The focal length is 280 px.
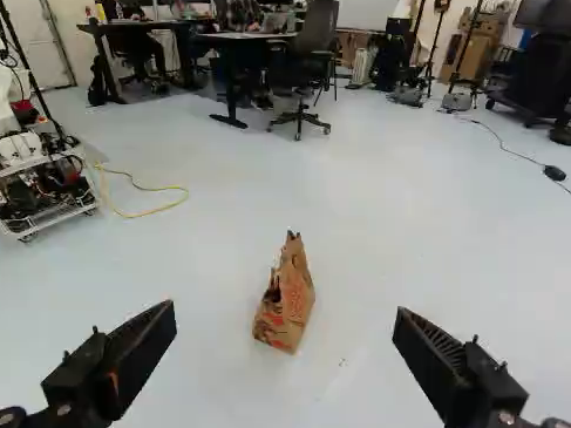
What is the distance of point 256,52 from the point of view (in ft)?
11.651

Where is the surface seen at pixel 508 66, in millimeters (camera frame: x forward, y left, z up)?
(4708, -3543, 2331)

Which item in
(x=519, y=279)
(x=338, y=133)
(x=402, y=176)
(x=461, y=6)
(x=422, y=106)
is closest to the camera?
(x=519, y=279)

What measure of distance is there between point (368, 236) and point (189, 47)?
14.223 feet

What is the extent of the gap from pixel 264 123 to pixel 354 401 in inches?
120.55

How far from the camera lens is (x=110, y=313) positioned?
3.841 feet

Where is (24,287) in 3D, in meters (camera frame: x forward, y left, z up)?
(1.275, 1.240, -0.349)

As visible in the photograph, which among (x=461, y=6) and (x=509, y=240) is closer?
(x=509, y=240)

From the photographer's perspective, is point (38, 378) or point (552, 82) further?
point (552, 82)

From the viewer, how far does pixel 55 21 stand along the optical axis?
4172 millimetres

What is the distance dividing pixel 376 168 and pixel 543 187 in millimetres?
1280

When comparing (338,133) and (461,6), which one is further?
(461,6)

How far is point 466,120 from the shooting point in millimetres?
3664

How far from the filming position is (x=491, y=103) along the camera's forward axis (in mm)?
4222

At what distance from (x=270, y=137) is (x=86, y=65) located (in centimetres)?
369.3

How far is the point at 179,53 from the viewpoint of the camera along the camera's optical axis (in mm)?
4555

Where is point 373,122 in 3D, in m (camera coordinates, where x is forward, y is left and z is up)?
(3.517, -1.054, 1.079)

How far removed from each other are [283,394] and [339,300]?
0.485 m

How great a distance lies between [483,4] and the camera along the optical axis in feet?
15.981

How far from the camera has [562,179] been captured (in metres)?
2.345

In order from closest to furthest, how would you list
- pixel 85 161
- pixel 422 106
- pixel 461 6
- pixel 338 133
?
pixel 85 161
pixel 338 133
pixel 422 106
pixel 461 6

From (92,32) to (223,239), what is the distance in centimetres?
338.0

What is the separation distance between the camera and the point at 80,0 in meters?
4.297
